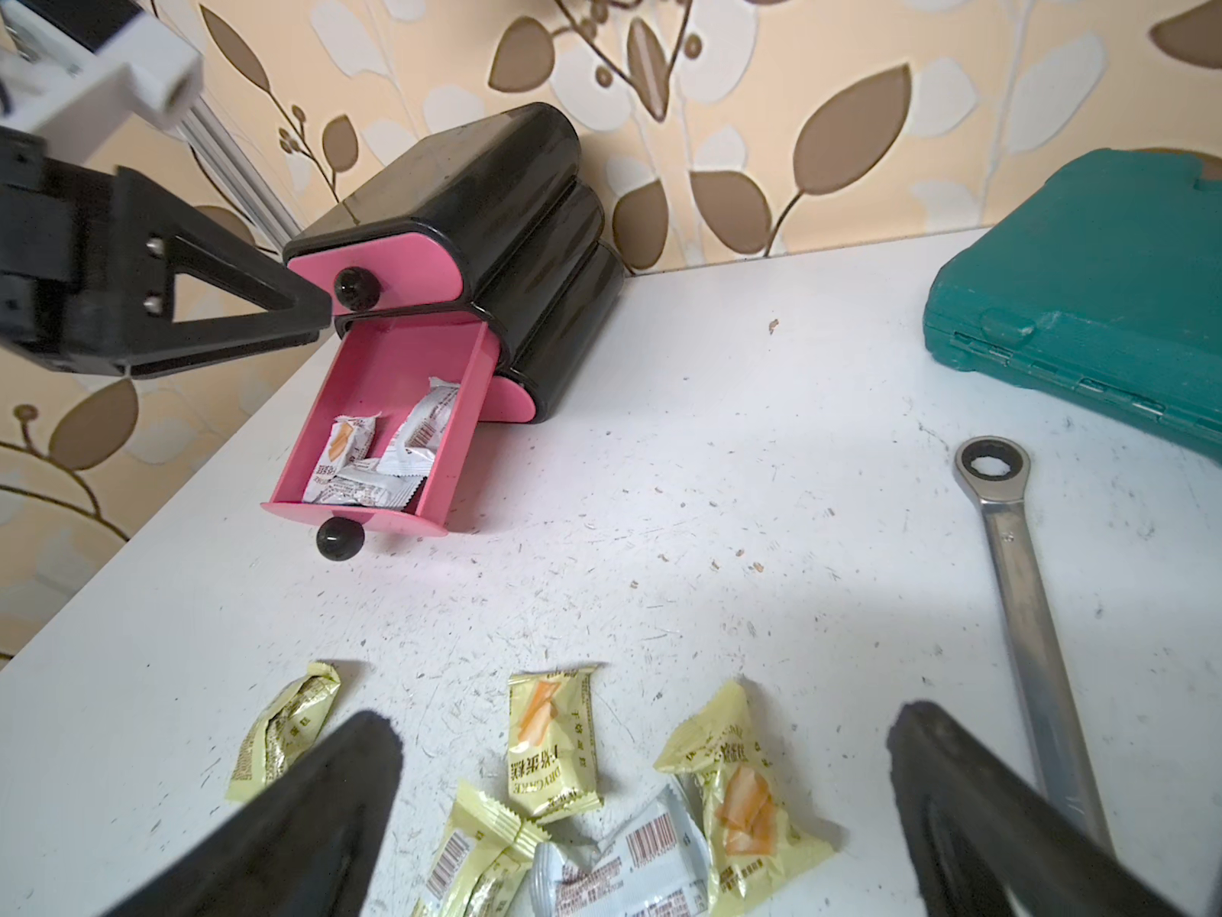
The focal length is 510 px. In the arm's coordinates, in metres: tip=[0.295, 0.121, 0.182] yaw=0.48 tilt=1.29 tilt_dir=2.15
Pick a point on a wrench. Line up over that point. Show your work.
Wrench: at (1061, 756)
Spot straight below the gripper: (767, 892)
Error right in the image ≈ 0.124 m
Error up in the image ≈ 0.038 m
Image right, in the arm's axes = (cos(yaw), sin(yaw)) = (cos(0.48), sin(0.48)) = (0.887, 0.462)
Image up, in the arm's axes = (-sin(yaw), cos(yaw)) = (-0.462, 0.887)
Move = error right × image right + error up × image up = 0.124 × (0.887, 0.462) + 0.038 × (-0.462, 0.887) = (0.092, 0.091) m
New position = tip + move = (0.295, 0.121) + (0.092, 0.091) = (0.387, 0.212) m
Distance to move = √(0.092² + 0.091²) = 0.129 m
Already lined up (within 0.02 m)? 0.129 ≥ 0.02, so no
